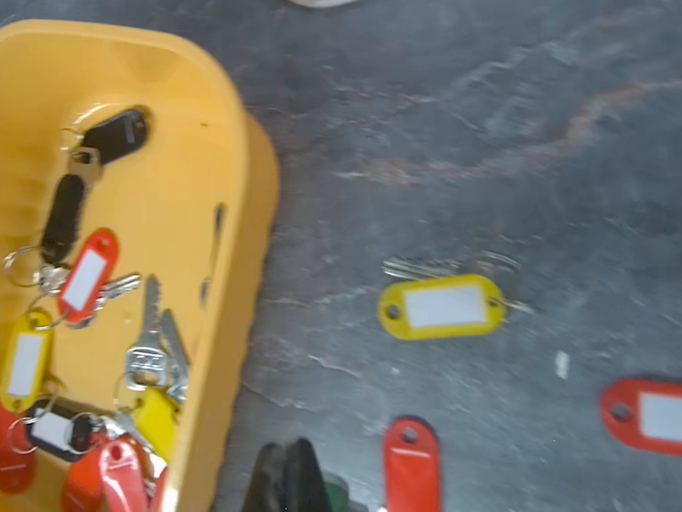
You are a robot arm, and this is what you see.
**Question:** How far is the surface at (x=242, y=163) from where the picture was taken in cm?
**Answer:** It's 15.0 cm away.

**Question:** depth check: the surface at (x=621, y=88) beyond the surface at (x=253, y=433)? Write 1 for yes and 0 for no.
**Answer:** 0

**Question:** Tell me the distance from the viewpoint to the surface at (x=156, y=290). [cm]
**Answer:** 22.9 cm, roughly.

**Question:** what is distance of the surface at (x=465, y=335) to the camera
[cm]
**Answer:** I'd estimate 19.7 cm.

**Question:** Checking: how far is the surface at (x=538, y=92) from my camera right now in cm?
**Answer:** About 18.9 cm.

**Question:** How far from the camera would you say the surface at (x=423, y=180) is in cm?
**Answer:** About 20.0 cm from the camera.

